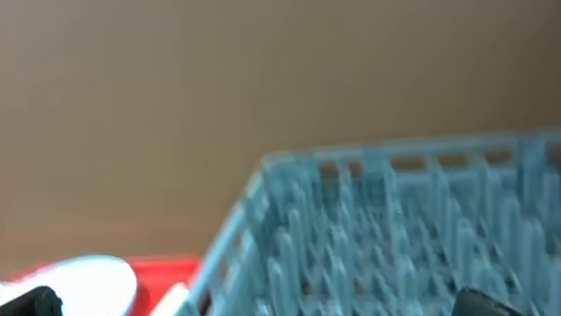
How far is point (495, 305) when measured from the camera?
84 mm

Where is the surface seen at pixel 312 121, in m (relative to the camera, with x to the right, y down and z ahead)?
(0.045, -0.053, 0.595)

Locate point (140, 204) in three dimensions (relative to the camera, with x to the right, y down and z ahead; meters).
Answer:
(-0.237, 0.079, 0.680)

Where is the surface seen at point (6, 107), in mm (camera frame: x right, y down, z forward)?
(-456, -85, 655)

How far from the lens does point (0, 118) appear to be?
2.179 ft

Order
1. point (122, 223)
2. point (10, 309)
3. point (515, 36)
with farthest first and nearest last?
point (122, 223), point (515, 36), point (10, 309)

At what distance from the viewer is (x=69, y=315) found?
456 millimetres

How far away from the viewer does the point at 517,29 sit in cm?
52.5

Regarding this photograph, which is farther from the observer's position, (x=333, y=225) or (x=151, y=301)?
(x=333, y=225)

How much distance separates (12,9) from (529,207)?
2.500ft

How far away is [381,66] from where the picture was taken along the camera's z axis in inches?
21.99

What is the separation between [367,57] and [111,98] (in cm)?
38.7

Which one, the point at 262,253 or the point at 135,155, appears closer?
the point at 262,253

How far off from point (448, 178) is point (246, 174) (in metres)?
0.284

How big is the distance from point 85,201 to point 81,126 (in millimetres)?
136

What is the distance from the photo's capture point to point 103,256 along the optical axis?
591mm

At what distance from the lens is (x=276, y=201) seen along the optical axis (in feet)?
1.867

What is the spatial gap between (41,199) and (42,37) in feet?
0.937

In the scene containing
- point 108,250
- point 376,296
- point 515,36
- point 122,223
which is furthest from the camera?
point 122,223

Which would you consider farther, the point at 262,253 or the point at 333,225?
the point at 333,225

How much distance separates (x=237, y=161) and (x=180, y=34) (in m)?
0.204

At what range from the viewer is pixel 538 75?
0.539 metres

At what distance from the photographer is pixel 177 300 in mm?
458
